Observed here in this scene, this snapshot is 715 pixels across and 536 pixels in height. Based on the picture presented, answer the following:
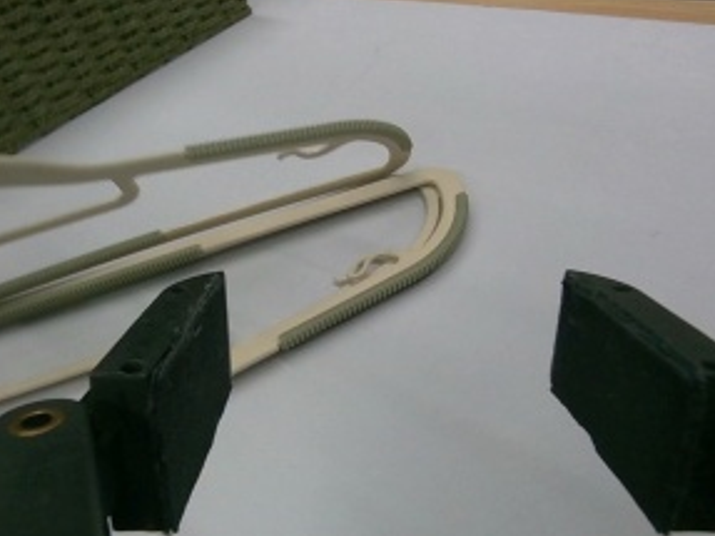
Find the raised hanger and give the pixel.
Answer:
[295, 143]

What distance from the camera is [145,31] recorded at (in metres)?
0.448

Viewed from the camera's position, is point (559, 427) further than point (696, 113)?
No

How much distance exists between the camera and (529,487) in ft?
0.565

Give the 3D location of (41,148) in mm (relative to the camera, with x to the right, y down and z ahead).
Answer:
(-236, -89, 397)

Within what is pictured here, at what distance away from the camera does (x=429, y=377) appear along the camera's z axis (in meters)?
0.207

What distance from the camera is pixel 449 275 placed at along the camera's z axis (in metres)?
0.244

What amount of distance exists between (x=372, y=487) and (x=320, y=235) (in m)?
0.135

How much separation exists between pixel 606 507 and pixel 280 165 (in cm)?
24.5

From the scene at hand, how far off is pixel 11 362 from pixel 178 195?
128mm

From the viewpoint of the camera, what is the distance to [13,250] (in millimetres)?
310

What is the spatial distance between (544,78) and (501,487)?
274 millimetres

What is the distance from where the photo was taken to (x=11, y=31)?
369mm

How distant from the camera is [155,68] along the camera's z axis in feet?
1.532

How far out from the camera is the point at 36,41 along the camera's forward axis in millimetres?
383

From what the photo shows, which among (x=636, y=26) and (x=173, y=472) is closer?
(x=173, y=472)

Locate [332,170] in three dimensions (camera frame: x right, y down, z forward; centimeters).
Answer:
(-1.5, -5.7, 31.7)

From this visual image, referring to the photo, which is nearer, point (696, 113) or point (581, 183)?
point (581, 183)
